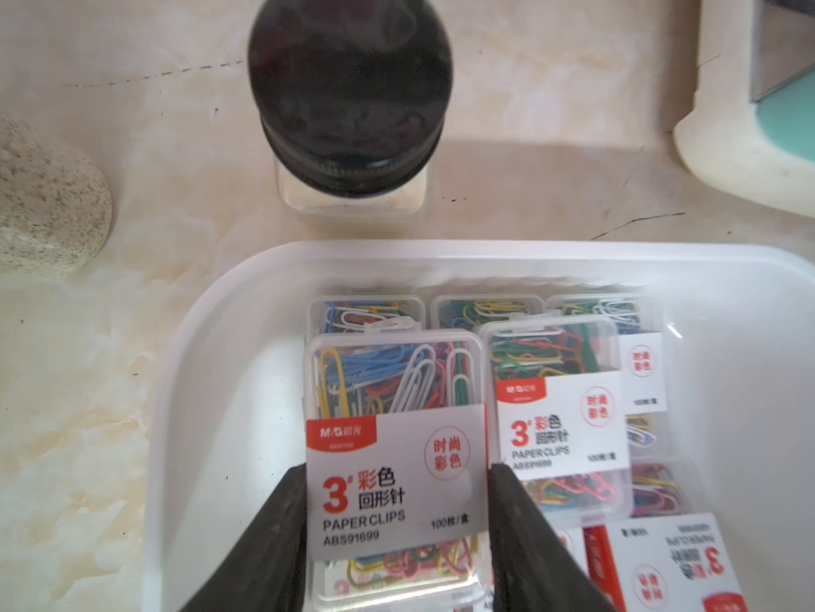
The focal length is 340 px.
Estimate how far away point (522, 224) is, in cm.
17.3
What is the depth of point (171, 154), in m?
0.162
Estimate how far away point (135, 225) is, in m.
0.159
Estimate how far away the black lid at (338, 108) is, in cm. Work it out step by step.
Real size: about 3.8 cm
Edge pixels: (256, 108), (447, 108)
Apparent size = 447 - 256 = 191 px
Depth = focal length * real size / apparent size = 340 * 3.8 / 191 = 6.8 cm
